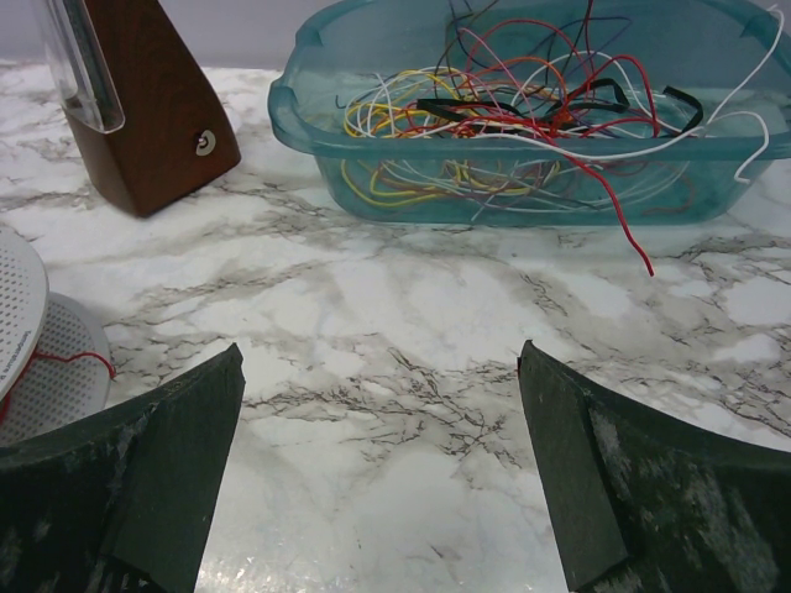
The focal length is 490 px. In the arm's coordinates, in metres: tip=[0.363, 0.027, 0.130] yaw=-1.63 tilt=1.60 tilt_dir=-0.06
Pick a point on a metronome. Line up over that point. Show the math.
Metronome: at (146, 117)
Where the gripper would land: (397, 498)
Gap right in the picture ≈ -0.176 m
Gap up in the picture ≈ 0.245 m
Picture right, in the arm's axes = (cos(yaw), sin(yaw)) = (cos(-1.63), sin(-1.63)) = (-0.059, -0.998)
Picture up, in the arm's axes = (-sin(yaw), cos(yaw)) = (0.998, -0.059)
Move = gap right · picture right + gap up · picture up = -0.176 · (-0.059, -0.998) + 0.245 · (0.998, -0.059) = (0.255, 0.161) m
New position = tip + move = (0.363, 0.027) + (0.255, 0.161) = (0.618, 0.188) m
Distance to move = √(0.255² + 0.161²) = 0.302 m
Already lined up (within 0.02 m)? 0.302 ≥ 0.02, so no
